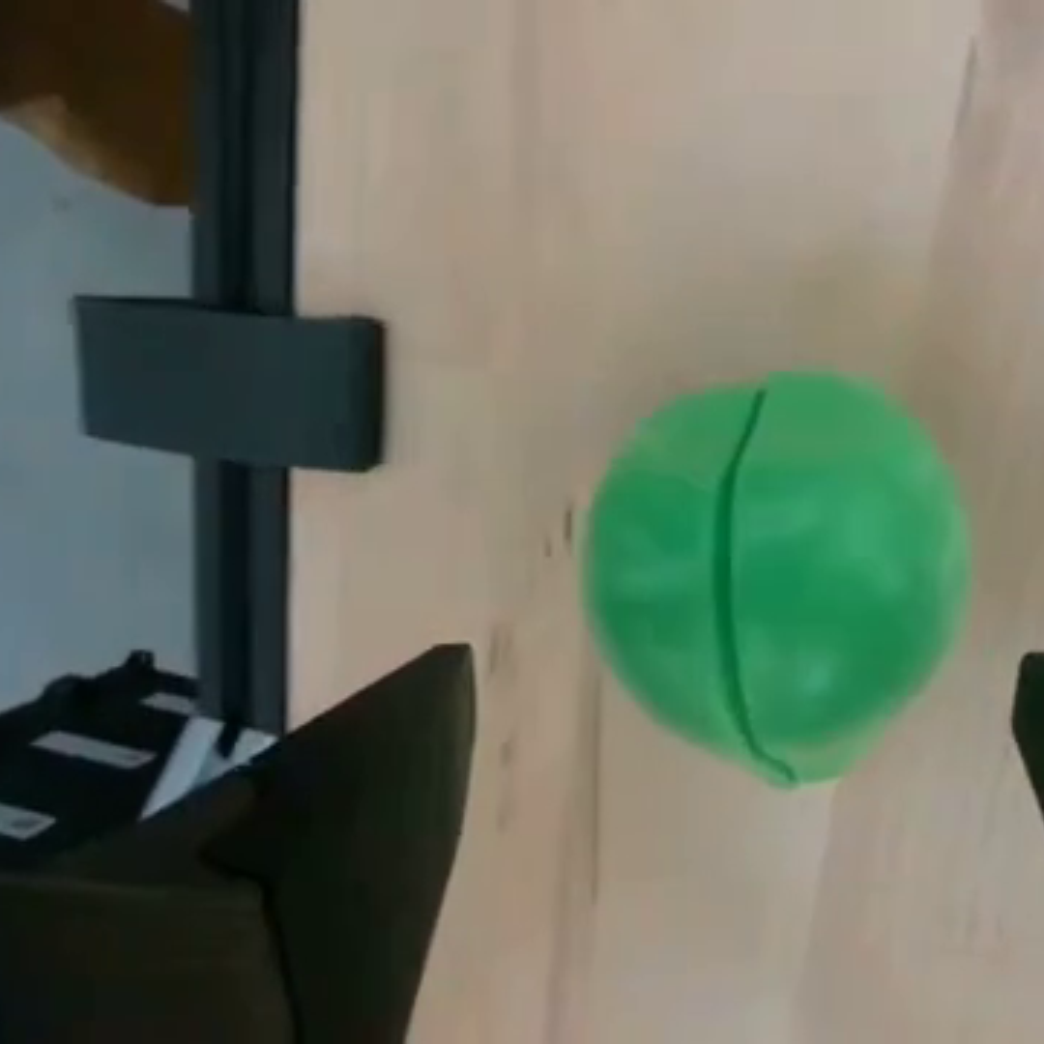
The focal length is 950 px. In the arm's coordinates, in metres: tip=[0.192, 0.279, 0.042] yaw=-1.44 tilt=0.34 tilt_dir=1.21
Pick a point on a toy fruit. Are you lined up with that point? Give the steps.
Toy fruit: at (781, 569)
Spot straight below the gripper: (736, 689)
Gap right in the picture ≈ 0.006 m
Gap up in the picture ≈ 0.015 m
Picture right, in the arm's axes = (cos(yaw), sin(yaw)) = (cos(-1.44), sin(-1.44)) = (0.130, -0.991)
Picture up, in the arm's axes = (-sin(yaw), cos(yaw)) = (0.991, 0.130)
Move = gap right * picture right + gap up * picture up = 0.006 * (0.130, -0.991) + 0.015 * (0.991, 0.130) = (0.016, -0.004) m
Target = tip + move = (0.192, 0.279) + (0.016, -0.004) = (0.208, 0.275) m
Distance to move = sqrt(0.016^2 + (-0.004)^2) = 0.016 m
Lined up (within 0.02 m)? 0.016 < 0.02, so yes
